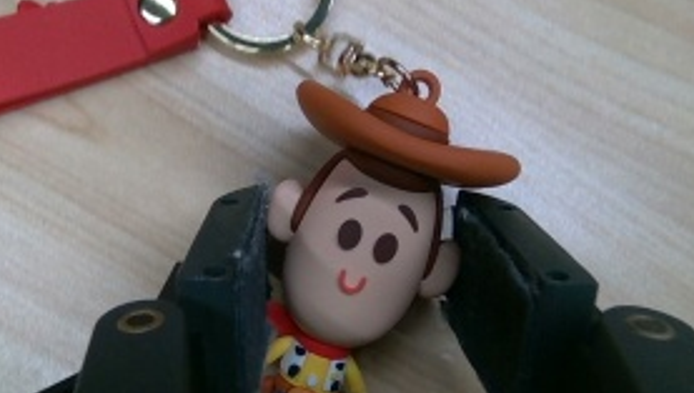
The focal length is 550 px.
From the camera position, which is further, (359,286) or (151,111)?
(151,111)

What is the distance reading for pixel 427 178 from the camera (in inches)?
3.25

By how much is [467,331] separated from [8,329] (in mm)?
84

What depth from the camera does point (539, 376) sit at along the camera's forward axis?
0.240 feet

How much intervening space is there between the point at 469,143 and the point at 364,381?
2.19 inches

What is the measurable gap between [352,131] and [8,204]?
7.2 cm

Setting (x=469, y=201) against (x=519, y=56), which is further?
(x=519, y=56)

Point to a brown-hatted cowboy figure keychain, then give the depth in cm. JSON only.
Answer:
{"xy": [354, 279], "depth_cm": 8.0}

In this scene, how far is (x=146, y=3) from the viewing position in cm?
10.7

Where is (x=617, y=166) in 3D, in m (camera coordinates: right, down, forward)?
(0.062, -0.007, 0.128)

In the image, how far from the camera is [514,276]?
7.4 cm

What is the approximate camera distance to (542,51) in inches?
5.05

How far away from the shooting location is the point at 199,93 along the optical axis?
11.2cm

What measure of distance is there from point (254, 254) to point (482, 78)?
0.07m

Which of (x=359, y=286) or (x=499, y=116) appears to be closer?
(x=359, y=286)

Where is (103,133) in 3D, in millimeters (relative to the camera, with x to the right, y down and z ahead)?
(-49, -13, 107)

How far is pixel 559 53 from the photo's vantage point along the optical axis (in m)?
0.13

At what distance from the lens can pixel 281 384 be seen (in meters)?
0.08
